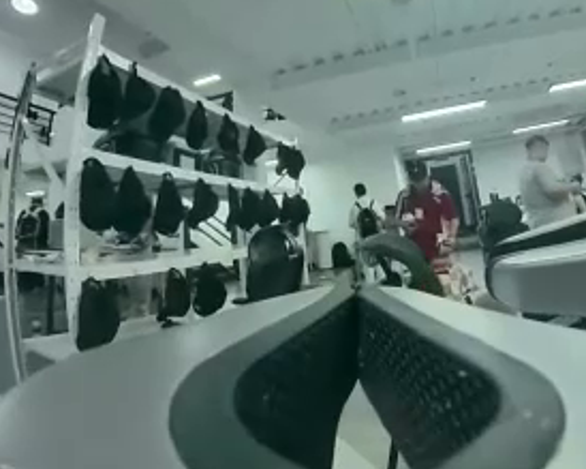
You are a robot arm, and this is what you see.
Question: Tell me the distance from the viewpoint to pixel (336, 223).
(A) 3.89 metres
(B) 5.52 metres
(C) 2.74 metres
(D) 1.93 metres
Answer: (B)

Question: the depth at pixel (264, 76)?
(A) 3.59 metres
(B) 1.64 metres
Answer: (A)

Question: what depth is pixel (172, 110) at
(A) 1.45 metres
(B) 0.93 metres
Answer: (A)

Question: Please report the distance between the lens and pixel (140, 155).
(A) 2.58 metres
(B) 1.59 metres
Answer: (B)

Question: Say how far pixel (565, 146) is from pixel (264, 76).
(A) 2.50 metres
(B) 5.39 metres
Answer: (B)

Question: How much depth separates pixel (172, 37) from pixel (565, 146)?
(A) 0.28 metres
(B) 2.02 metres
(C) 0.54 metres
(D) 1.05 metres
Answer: (B)

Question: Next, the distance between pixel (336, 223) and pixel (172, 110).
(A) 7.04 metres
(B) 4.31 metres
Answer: (B)

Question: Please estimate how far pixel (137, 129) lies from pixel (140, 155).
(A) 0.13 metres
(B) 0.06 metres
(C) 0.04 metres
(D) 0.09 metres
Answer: (A)

